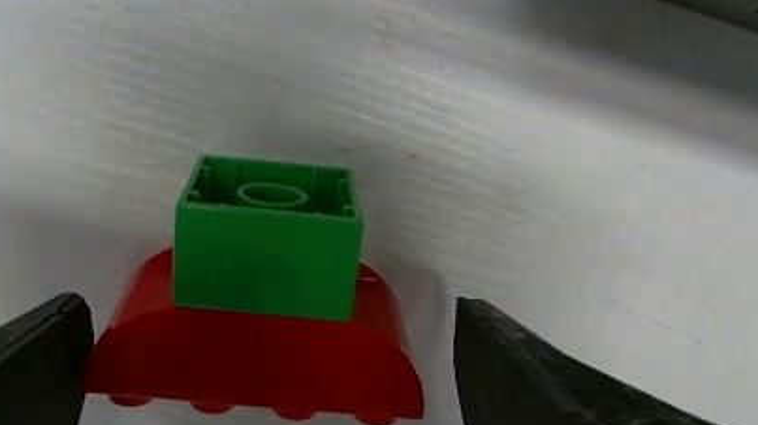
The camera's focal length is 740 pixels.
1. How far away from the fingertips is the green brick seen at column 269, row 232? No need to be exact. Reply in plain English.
From the end effector fingertips to the green brick seen at column 269, row 232 it is 3 cm.
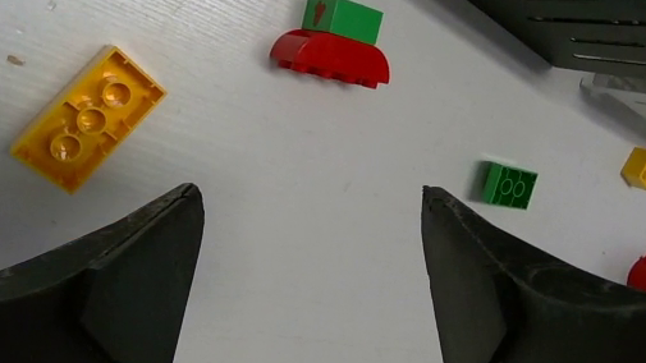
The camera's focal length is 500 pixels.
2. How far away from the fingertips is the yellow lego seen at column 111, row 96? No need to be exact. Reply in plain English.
From the end effector fingertips to the yellow lego seen at column 111, row 96 it is 13 cm.
